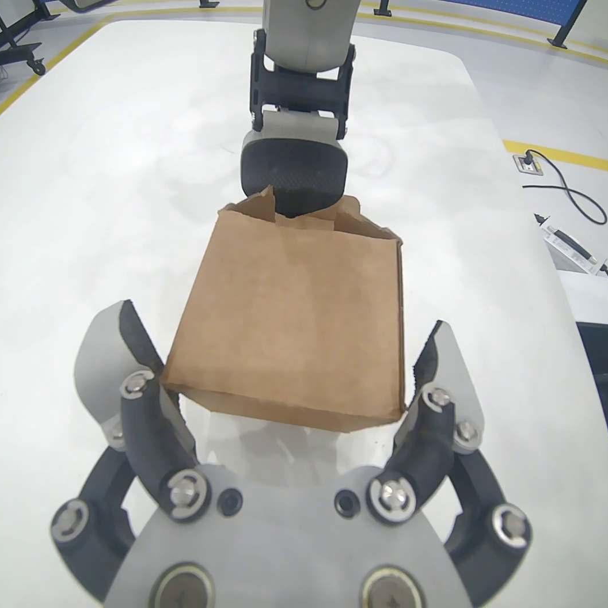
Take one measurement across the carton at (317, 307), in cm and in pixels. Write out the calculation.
Physical size ≈ 8.4 cm
Edge pixels: (192, 287), (403, 322)
Size in the image = √((403 - 192)² + (322 - 287)²) = 214 px
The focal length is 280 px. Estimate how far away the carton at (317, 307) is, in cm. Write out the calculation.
Depth = focal length · physical size / size in the image = 280 · 8.4 / 214 = 11.0 cm
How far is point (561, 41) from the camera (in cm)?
184.8
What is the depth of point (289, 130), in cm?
13.9
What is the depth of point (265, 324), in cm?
10.1
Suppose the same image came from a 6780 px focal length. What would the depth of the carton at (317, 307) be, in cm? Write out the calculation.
Depth = focal length · physical size / size in the image = 6780 · 8.4 / 214 = 266.1 cm
